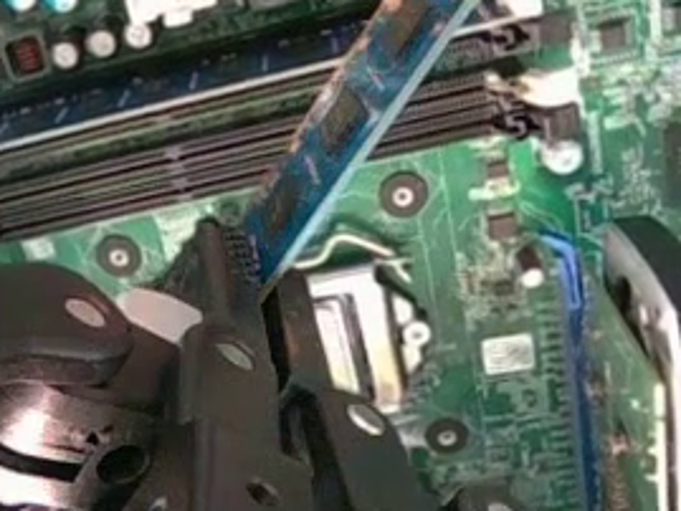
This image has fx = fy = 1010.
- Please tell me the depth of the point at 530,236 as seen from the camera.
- Approx. 26.8 centimeters
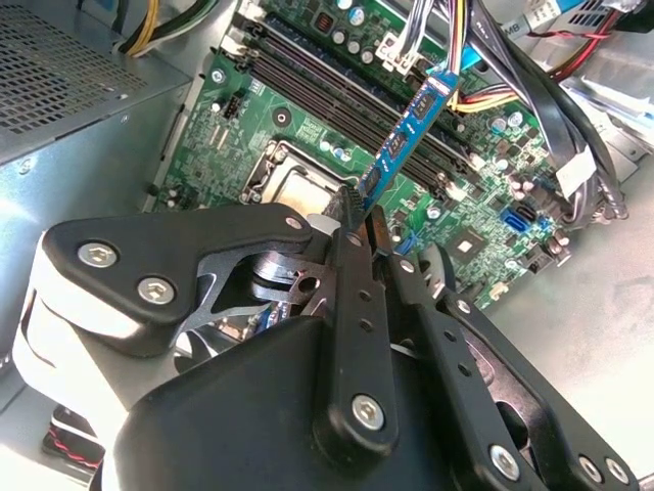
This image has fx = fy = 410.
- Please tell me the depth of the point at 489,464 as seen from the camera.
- Approx. 6.5 centimeters
